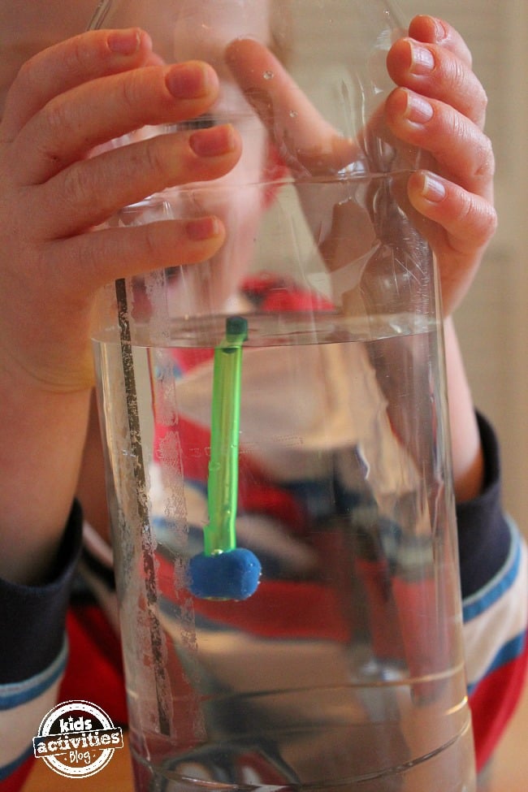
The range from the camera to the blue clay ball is 348 millimeters.
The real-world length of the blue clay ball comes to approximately 19 millimeters.
